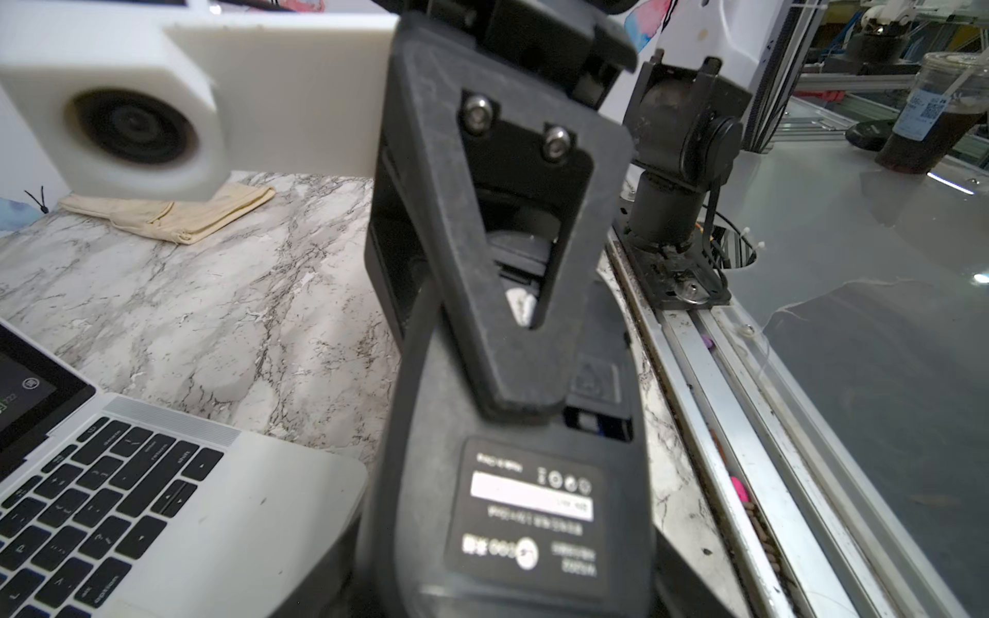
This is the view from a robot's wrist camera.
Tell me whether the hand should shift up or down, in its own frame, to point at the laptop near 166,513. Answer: down
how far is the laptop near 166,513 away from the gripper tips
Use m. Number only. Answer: 0.209
